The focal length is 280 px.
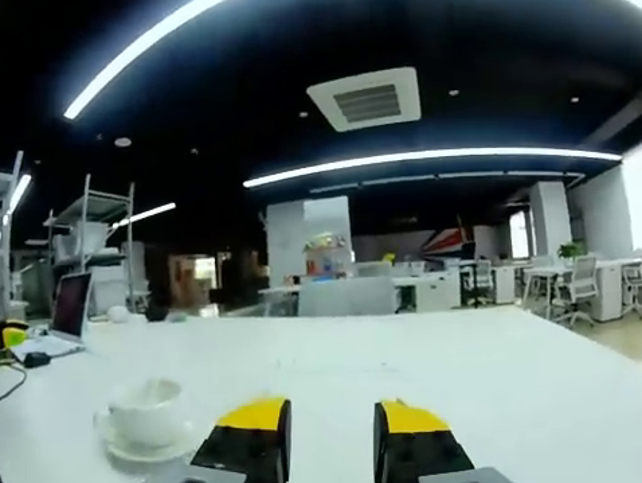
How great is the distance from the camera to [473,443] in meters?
0.21

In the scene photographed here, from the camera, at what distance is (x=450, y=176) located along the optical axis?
479.2cm

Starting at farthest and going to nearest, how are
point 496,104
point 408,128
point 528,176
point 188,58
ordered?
point 528,176, point 408,128, point 496,104, point 188,58

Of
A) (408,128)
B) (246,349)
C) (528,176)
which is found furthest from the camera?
(528,176)

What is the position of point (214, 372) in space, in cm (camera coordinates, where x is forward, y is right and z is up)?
(51.9, -22.7, -26.7)

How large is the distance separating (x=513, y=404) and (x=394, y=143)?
11.926 feet

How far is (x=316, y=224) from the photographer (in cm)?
442.3

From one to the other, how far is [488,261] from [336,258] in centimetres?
298.2

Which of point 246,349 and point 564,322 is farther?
point 564,322

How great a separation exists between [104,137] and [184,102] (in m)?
1.21

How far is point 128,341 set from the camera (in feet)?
2.56

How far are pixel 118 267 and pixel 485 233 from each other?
5808 millimetres

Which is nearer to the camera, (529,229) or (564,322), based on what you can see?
(564,322)

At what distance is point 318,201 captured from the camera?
176.87 inches

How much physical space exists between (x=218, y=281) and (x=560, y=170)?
697.9 cm

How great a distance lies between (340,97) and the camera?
7.541ft

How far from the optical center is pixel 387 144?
139.52 inches

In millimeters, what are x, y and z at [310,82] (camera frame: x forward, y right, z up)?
(2249, -100, 1417)

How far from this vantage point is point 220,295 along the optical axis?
506.6 centimetres

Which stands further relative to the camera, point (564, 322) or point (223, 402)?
point (564, 322)

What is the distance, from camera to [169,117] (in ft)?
8.16

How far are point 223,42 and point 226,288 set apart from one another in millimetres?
4362

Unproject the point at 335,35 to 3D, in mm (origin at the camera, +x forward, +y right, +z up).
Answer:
(1707, 86, 1540)
